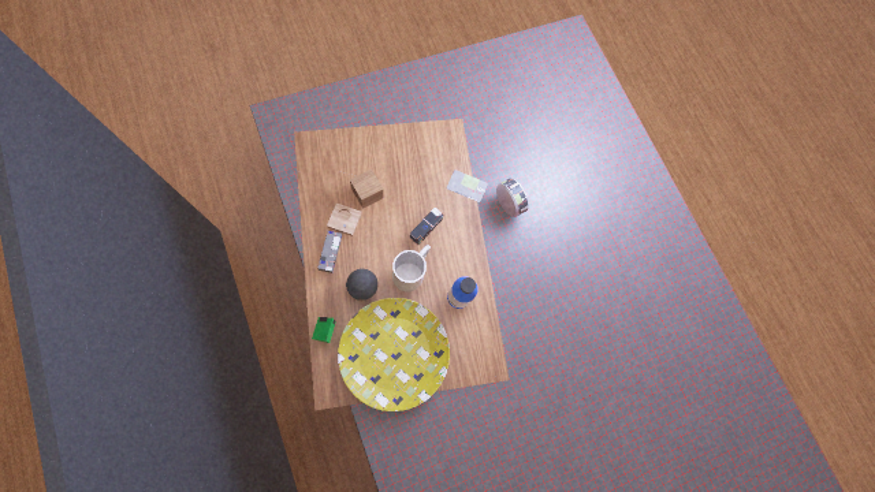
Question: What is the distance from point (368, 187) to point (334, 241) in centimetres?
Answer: Roughly 13.8 cm

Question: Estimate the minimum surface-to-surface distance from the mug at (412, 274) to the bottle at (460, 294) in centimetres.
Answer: Roughly 6.2 cm

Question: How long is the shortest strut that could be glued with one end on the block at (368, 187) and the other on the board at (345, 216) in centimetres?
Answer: Roughly 1.1 cm

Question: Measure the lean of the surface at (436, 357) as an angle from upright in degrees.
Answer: Roughly 64°

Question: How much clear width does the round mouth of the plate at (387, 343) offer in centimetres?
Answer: Roughly 22.5 cm

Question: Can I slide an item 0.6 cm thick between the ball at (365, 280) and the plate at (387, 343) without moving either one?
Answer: Yes

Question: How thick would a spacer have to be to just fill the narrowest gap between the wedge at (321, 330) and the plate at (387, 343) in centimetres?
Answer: Roughly 2.2 cm

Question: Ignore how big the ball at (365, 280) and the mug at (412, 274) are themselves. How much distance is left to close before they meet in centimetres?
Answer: Roughly 3.4 cm

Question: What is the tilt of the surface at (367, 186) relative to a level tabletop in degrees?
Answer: Roughly 1°

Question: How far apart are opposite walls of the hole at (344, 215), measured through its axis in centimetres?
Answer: Roughly 2.9 cm

